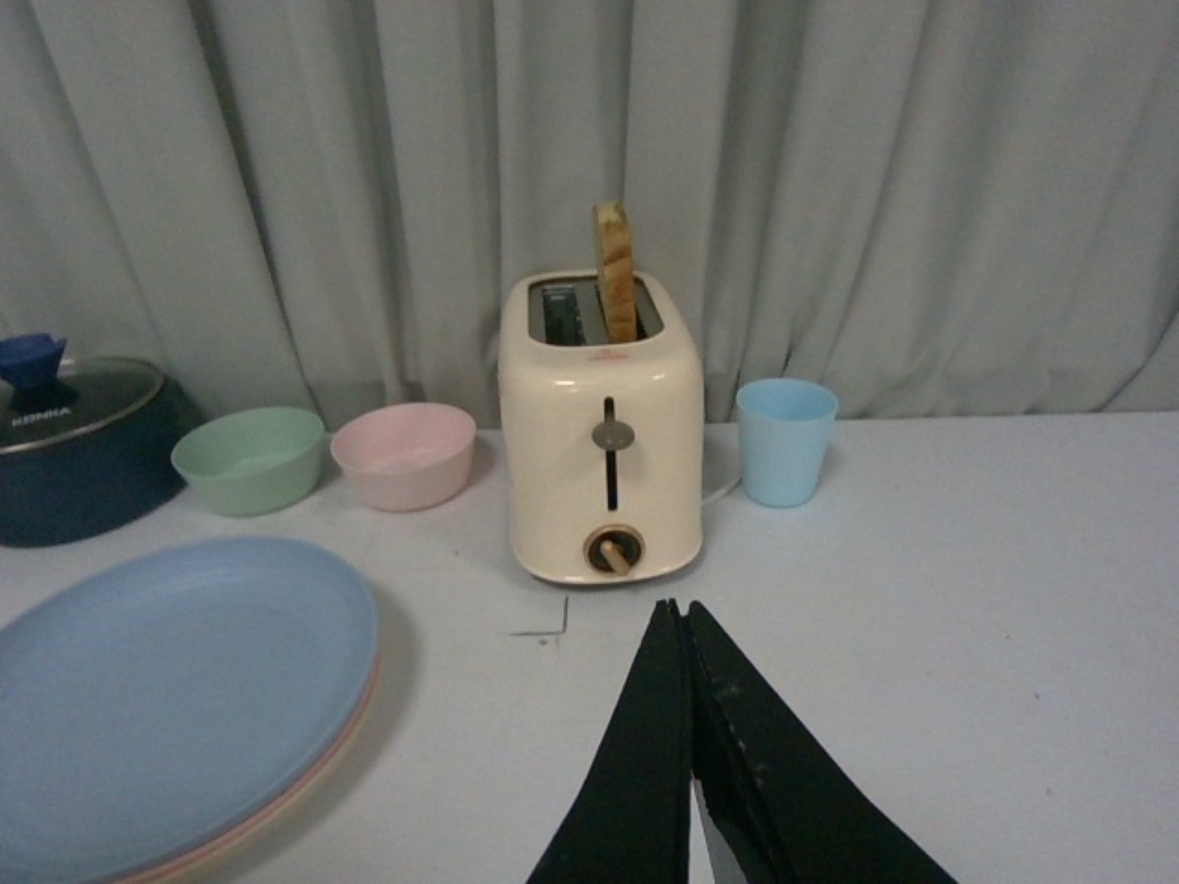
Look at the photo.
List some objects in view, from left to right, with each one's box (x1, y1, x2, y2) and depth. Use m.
1. blue plate: [0, 538, 378, 884], 0.424 m
2. gray curtain: [0, 0, 1179, 425], 0.590 m
3. dark blue pot: [0, 359, 201, 547], 0.556 m
4. green bowl: [171, 407, 324, 516], 0.668 m
5. pink bowl: [330, 403, 475, 512], 0.665 m
6. cream toaster: [497, 271, 704, 584], 0.419 m
7. bread slice: [593, 201, 637, 343], 0.473 m
8. light blue cup: [737, 378, 838, 508], 0.550 m

